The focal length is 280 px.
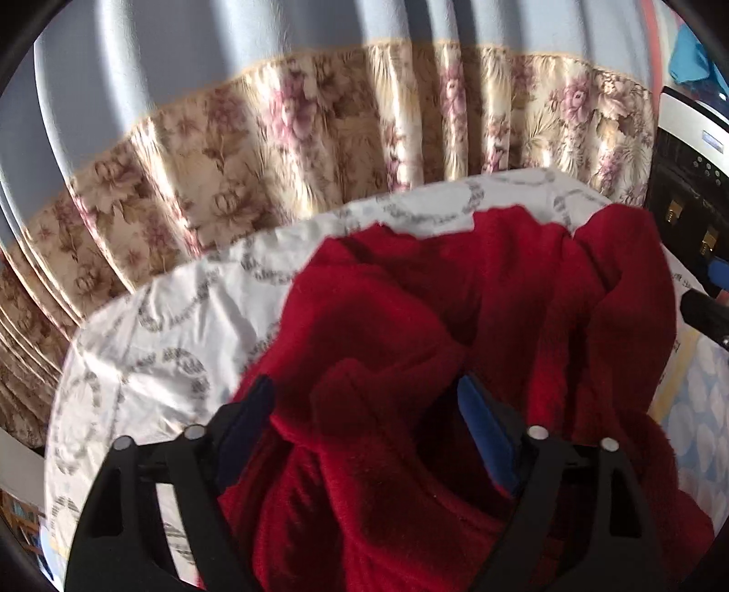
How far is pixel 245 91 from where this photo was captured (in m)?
0.349

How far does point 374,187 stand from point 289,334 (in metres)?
0.529

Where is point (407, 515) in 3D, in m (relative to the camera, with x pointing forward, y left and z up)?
(0.093, -0.018, -0.092)

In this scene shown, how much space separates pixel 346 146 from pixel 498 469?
60.0 centimetres

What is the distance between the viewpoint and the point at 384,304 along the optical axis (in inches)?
7.96

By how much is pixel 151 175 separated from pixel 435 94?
1.801 ft

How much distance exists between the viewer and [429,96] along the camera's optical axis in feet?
1.376

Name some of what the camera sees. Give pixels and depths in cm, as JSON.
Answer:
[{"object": "red knitted sweater", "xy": [456, 328], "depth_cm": 19.1}]

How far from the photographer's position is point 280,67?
0.297 meters

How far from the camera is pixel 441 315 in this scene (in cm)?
20.0

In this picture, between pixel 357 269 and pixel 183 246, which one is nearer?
pixel 357 269

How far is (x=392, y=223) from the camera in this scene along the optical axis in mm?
343

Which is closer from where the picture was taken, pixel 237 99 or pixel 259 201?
pixel 237 99

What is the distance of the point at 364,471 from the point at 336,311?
0.366ft

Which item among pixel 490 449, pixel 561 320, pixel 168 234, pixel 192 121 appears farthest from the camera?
pixel 168 234

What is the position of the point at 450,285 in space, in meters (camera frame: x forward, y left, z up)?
(0.223, -0.069, 0.011)

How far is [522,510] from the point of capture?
0.041m

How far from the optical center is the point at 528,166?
0.533 metres
